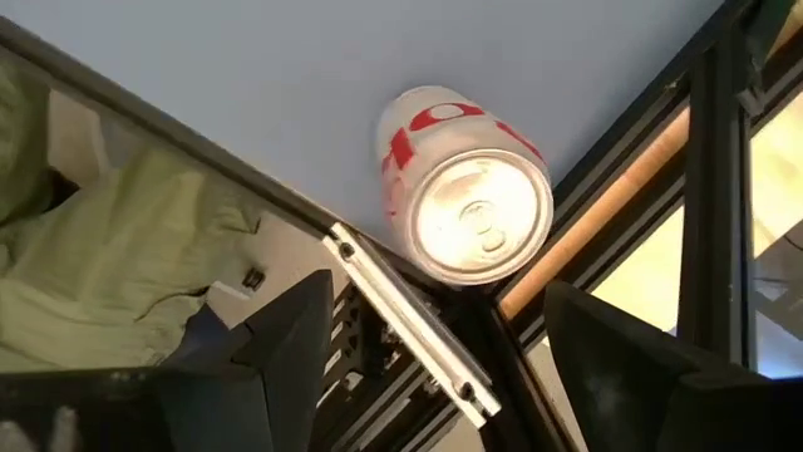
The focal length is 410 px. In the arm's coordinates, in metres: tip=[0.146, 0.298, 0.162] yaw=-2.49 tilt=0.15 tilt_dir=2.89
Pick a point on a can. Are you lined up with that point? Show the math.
Can: pixel (467, 187)
Where the gripper would land: (423, 222)
Error right in the picture: about 0.015 m
Error up in the picture: about 0.013 m
Picture right, in the arm's axes = (cos(yaw), sin(yaw)) = (cos(-2.49), sin(-2.49)) = (-0.795, -0.606)
Picture up, in the arm's axes = (-sin(yaw), cos(yaw)) = (0.606, -0.795)
Move = error right * picture right + error up * picture up = 0.015 * (-0.795, -0.606) + 0.013 * (0.606, -0.795) = (-0.004, -0.019) m
Target = tip + move = (0.146, 0.298) + (-0.004, -0.019) = (0.142, 0.279) m
Distance to move = sqrt((-0.004)^2 + (-0.019)^2) = 0.019 m
Lined up (within 0.02 m)? 0.019 < 0.02, so yes
